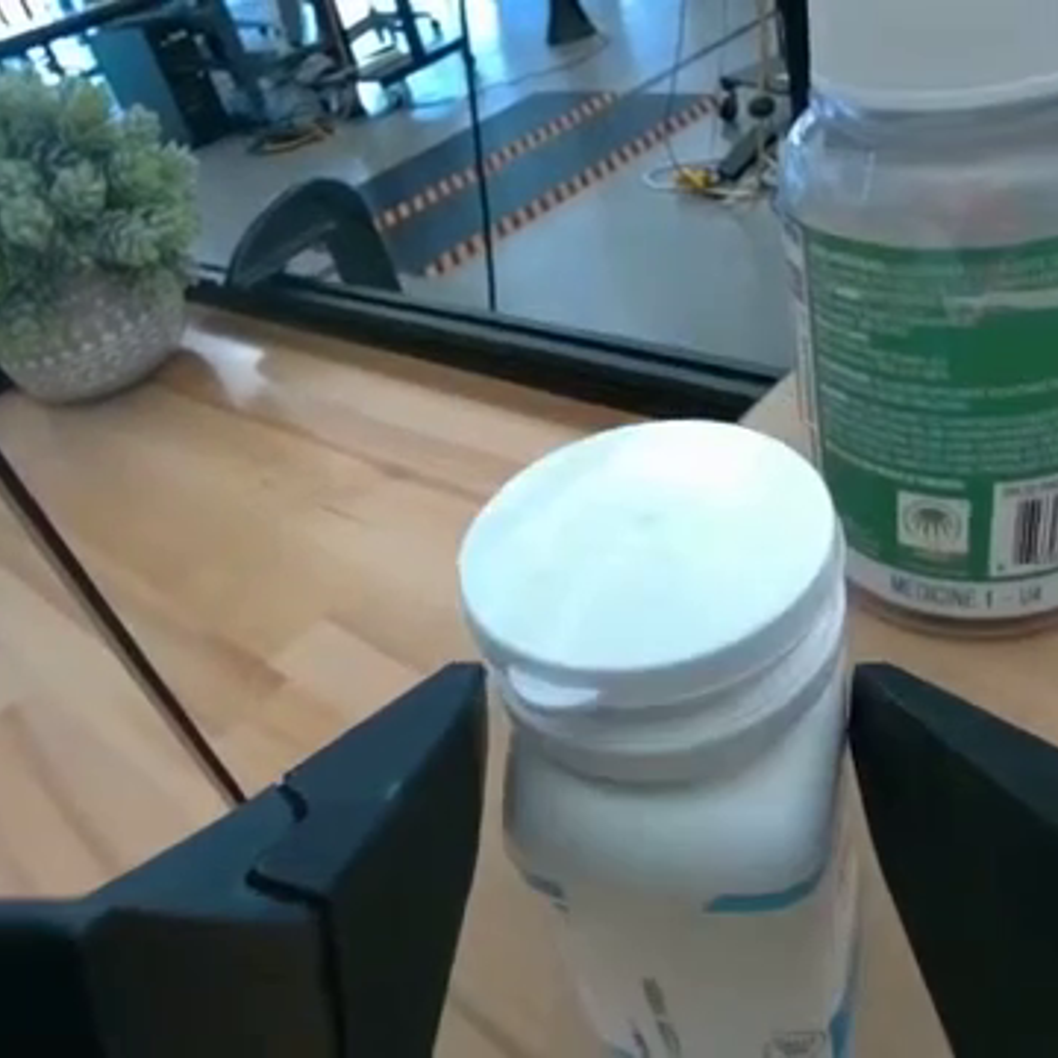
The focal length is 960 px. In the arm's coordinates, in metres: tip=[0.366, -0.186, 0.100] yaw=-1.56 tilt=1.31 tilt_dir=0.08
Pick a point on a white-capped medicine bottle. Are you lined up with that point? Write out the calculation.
White-capped medicine bottle: pixel (671, 677)
Spot straight below the gripper: (680, 695)
Offset right in the picture ≈ 0.002 m
Offset up in the picture ≈ -0.016 m
Picture right, in the arm's axes = (cos(yaw), sin(yaw)) = (cos(-1.56), sin(-1.56)) = (0.011, -1.000)
Picture up, in the arm's axes = (-sin(yaw), cos(yaw)) = (1.000, 0.011)
Move = offset right · picture right + offset up · picture up = 0.002 · (0.011, -1.000) + (-0.016) · (1.000, 0.011) = (-0.016, -0.002) m
Goal = tip + move = (0.366, -0.186) + (-0.016, -0.002) = (0.350, -0.188) m
Distance to move = √((-0.016)² + (-0.002)²) = 0.016 m
Lined up (within 0.02 m)? 0.016 < 0.02, so yes
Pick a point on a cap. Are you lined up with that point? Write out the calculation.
Cap: pixel (650, 553)
Spot straight below the gripper: (680, 695)
Offset right in the picture ≈ 0.001 m
Offset up in the picture ≈ -0.003 m
Picture right, in the arm's axes = (cos(yaw), sin(yaw)) = (cos(-1.56), sin(-1.56)) = (0.011, -1.000)
Picture up, in the arm's axes = (-sin(yaw), cos(yaw)) = (1.000, 0.011)
Move = offset right · picture right + offset up · picture up = 0.001 · (0.011, -1.000) + (-0.003) · (1.000, 0.011) = (-0.003, -0.001) m
Goal = tip + move = (0.366, -0.186) + (-0.003, -0.001) = (0.363, -0.187) m
Distance to move = √((-0.003)² + (-0.001)²) = 0.003 m
Lined up (within 0.02 m)? 0.003 < 0.02, so yes
